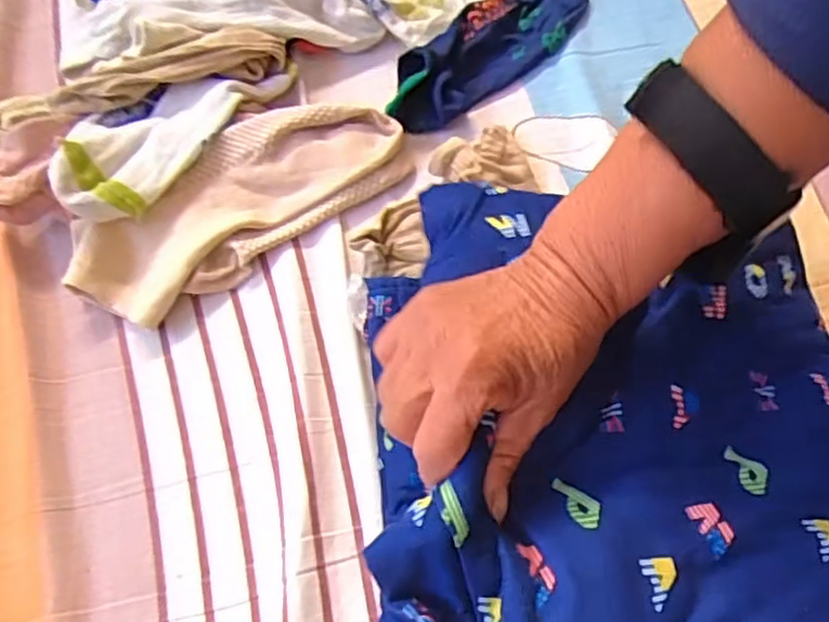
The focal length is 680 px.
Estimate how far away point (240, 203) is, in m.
0.422
